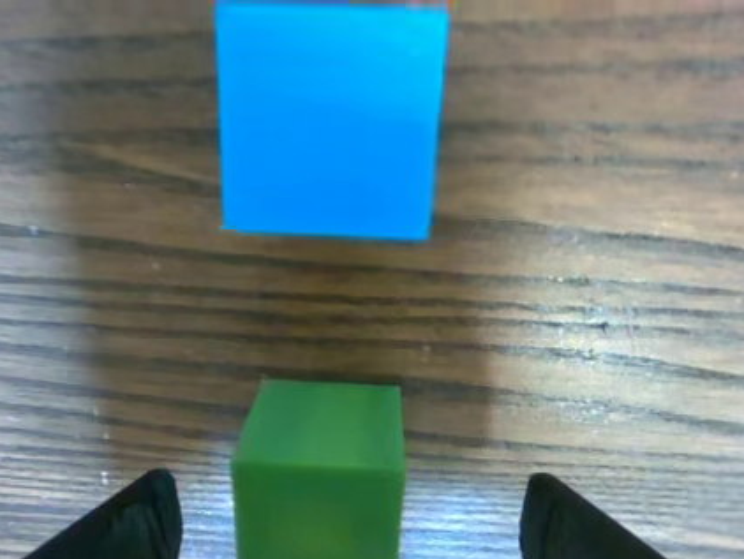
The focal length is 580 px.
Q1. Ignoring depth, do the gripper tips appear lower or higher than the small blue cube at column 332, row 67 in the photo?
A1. In the photo, the gripper tips appear lower than the small blue cube at column 332, row 67.

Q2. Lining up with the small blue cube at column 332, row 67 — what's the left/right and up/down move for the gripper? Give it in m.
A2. Move 0.002 m left and 0.069 m up.

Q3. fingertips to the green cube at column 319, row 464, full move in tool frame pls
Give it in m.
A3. Shift 0.004 m left, 0.016 m up and 0.009 m back.

